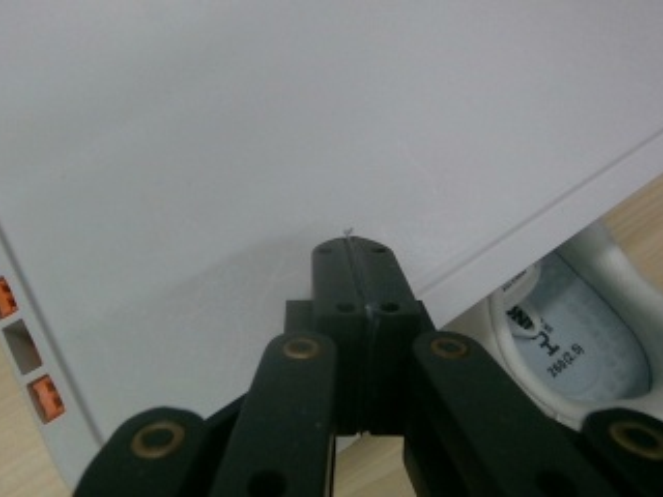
Estimate depth: the spot at [529, 317].

Approximately 288 mm

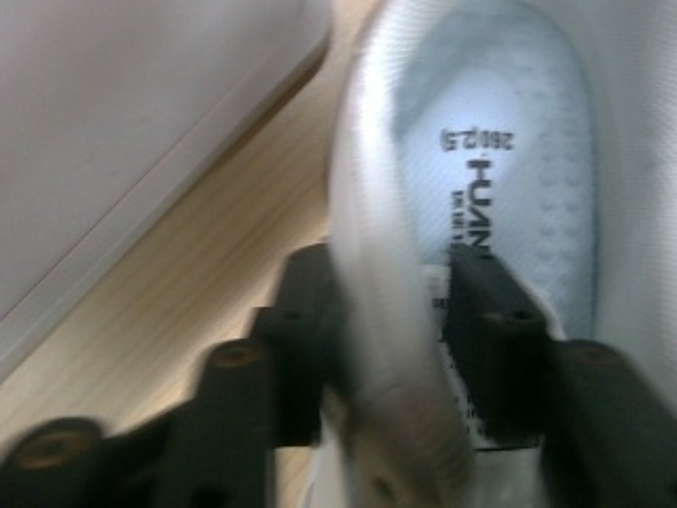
Estimate depth: the spot at [166, 343].

Approximately 166 mm

